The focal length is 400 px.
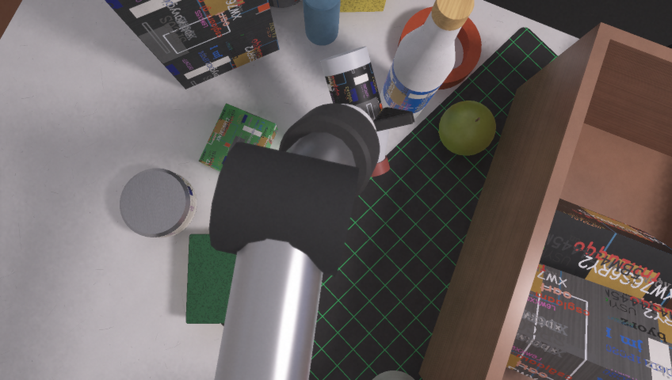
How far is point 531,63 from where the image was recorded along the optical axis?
56.0cm

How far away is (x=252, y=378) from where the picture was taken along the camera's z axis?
0.20 m

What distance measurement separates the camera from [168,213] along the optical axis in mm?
486

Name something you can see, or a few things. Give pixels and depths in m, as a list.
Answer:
- can (158, 203): 0.487 m
- box (234, 131): 0.507 m
- bottle (425, 57): 0.379 m

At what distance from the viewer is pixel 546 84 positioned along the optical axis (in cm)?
45.9

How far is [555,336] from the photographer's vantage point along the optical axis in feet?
1.21

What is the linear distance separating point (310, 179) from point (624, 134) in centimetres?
51.6

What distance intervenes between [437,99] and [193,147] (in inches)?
13.17

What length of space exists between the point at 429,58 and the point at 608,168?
0.34m

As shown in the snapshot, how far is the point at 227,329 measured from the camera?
212 millimetres

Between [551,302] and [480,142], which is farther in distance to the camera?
[480,142]

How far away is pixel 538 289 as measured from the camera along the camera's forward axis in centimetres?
40.9

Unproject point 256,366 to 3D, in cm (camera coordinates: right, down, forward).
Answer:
(-3.9, 8.7, 19.9)

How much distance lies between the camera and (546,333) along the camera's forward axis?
372mm

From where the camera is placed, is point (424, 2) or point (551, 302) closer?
point (551, 302)

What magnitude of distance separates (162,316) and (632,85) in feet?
1.99

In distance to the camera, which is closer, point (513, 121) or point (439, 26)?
point (439, 26)

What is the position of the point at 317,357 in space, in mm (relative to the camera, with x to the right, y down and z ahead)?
(-23, 209, 502)
